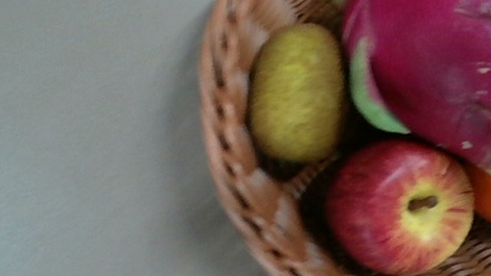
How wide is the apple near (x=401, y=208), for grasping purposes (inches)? about 2.8 in
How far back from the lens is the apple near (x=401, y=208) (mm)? about 236 mm
